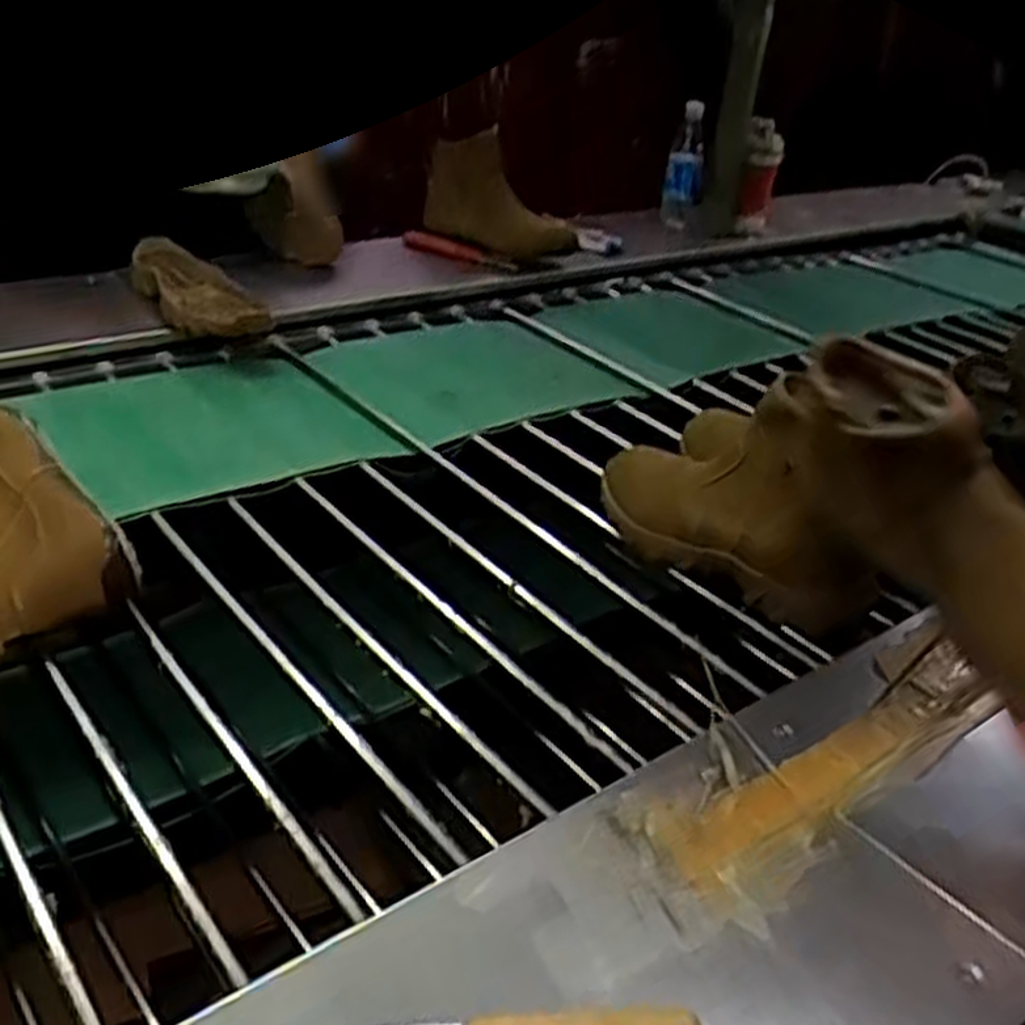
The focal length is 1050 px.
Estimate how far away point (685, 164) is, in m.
1.75
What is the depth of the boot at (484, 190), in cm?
156.5
